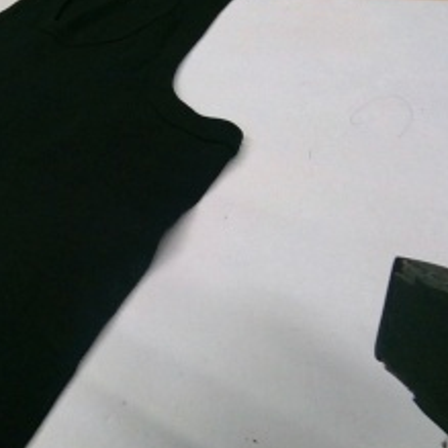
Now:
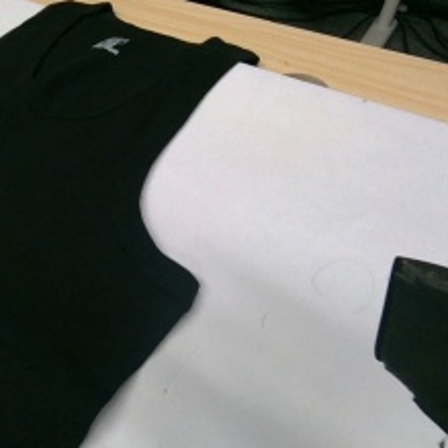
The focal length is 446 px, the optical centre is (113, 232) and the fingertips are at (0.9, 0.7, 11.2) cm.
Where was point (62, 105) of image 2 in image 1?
[86, 35]
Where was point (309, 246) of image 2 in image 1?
[342, 97]
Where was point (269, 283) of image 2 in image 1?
[309, 127]
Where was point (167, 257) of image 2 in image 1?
[208, 118]
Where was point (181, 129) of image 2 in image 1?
[202, 37]
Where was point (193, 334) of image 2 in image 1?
[242, 173]
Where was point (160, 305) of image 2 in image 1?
[209, 152]
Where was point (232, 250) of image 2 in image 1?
[269, 109]
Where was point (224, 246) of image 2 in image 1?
[260, 107]
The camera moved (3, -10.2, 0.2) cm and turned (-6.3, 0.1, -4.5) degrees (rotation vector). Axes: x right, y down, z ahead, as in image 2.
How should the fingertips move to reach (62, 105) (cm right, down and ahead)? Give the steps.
Same point in image 1: (86, 35)
Lens distortion: small
Corrected for the turn = (86, 35) rotated by (6.3, -0.1, 4.5) degrees = (102, -29)
Shift in y = -29 - 105 = -134 px
Pixels from centre = -29 - 232 = -261 px
Depth = (focal length * move down - pixels from centre * move ahead) / shift = (446 * (-10.2) - (-261) * 0.2) / (-134) = (-4549.2 - (-52.2)) / (-134) = -4497 / (-134) = 33.6 cm
Right of the camera = (x - centre x) * depth / focal length = (62 - 113) * 33.6 / 446 = -3.8 cm
Down from the camera = (y - centre y) * depth / focal length = (105 - 232) * 33.6 / 446 = -9.6 cm
Offset = (right, down, depth) - fingertips = (-3.8, -9.6, 33.6) - (0.9, 0.7, 11.2) = (-4.7, -10.3, 22.4) cm
Between the fingers? no
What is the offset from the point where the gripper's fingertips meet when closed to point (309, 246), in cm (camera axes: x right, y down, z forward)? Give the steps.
Same point in image 1: (342, 97)
Lens distortion: small
Corrected for the turn = (342, 97) rotated by (6.3, -0.1, 4.5) degrees = (362, 61)
Shift in y = 61 - 246 = -185 px
Pixels from centre = 61 - 232 = -171 px
Depth = (focal length * move down - pixels from centre * move ahead) / shift = (446 * (-10.2) - (-171) * 0.2) / (-185) = (-4549.2 - (-34.2)) / (-185) = -4515 / (-185) = 24.4 cm
Right of the camera = (x - centre x) * depth / focal length = (309 - 113) * 24.4 / 446 = 10.7 cm
Down from the camera = (y - centre y) * depth / focal length = (246 - 232) * 24.4 / 446 = 0.8 cm
Offset = (right, down, depth) - fingertips = (10.7, 0.8, 24.4) - (0.9, 0.7, 11.2) = (9.8, 0.1, 13.2) cm
Between the fingers? no
